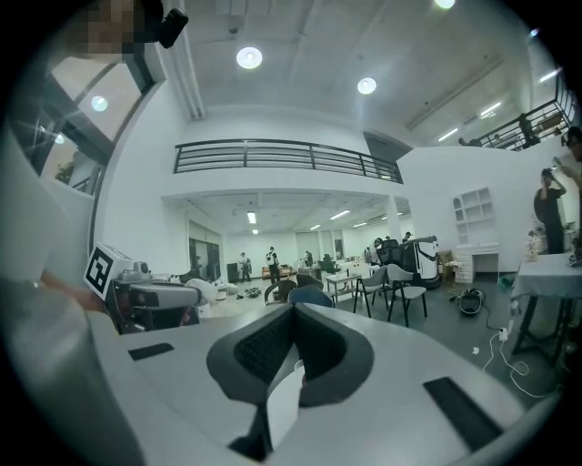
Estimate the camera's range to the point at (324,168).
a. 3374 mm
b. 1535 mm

a. 3374 mm

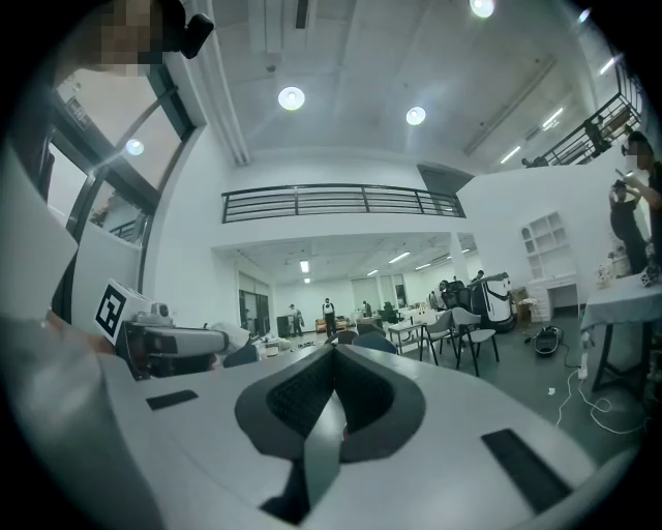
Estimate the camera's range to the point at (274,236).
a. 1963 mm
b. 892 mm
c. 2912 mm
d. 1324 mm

c. 2912 mm

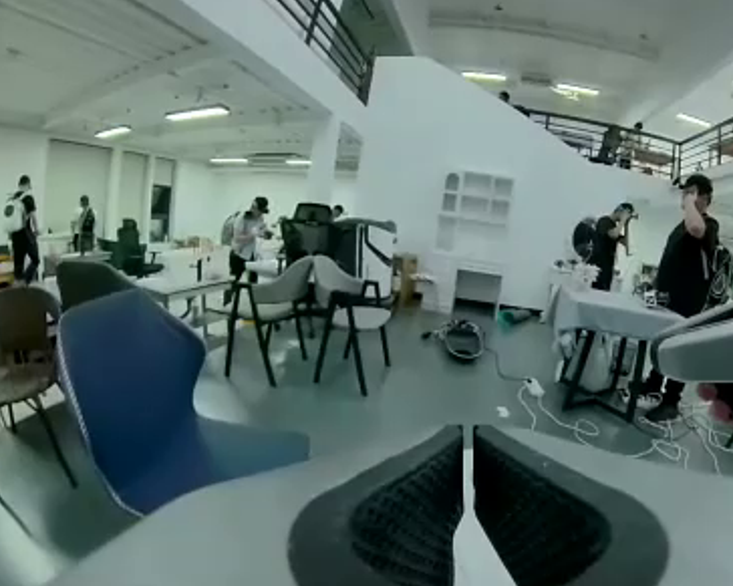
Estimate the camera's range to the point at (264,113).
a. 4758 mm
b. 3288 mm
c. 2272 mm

a. 4758 mm

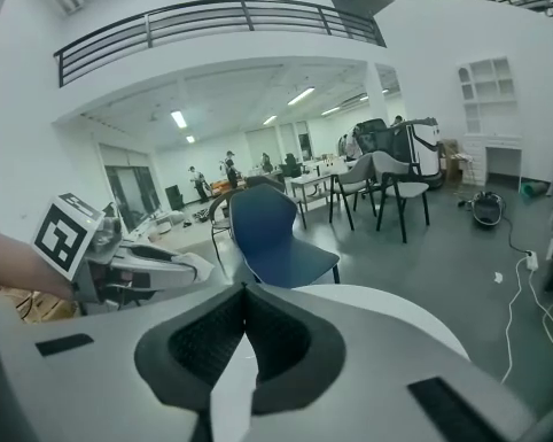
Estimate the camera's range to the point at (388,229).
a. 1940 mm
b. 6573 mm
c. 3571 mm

a. 1940 mm

